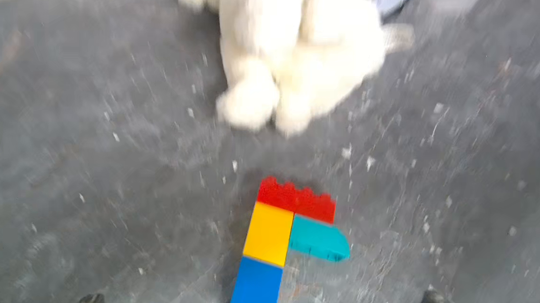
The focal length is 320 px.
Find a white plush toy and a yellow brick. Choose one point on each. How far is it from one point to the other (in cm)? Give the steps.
White plush toy: pixel (304, 36), depth ≈ 24.6 cm
Yellow brick: pixel (272, 220), depth ≈ 25.0 cm
Gap across the image ≈ 13.6 cm
Depth gap = 25.0 − 24.6 = 0.4 cm
Straight-line distance = √(gap across the image² + depth gap²) = √(13.6² + 0.4²) = 13.6 cm
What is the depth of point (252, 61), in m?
0.294
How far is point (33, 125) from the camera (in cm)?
29.8
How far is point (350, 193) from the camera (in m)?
0.301
